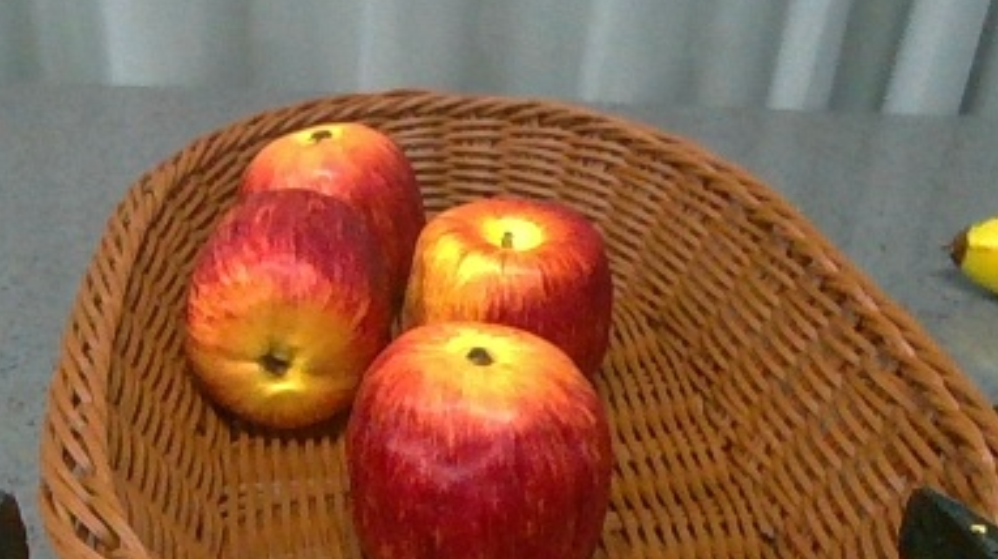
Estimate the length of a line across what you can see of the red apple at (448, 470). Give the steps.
Real size ≈ 6.4 cm
Edge pixels: (348, 470), (610, 470)
Size in pixels = 610 - 348 = 262 px
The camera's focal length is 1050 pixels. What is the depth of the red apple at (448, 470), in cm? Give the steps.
Distance from the camera = focal length · real size / size in pixels = 1050 · 6.4 / 262 = 25.6 cm
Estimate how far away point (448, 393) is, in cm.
25.2
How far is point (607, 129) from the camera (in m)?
0.43
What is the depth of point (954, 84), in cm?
64.8
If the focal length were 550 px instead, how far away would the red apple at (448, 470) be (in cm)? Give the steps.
Distance from the camera = focal length · real size / size in pixels = 550 · 6.4 / 262 = 13.4 cm
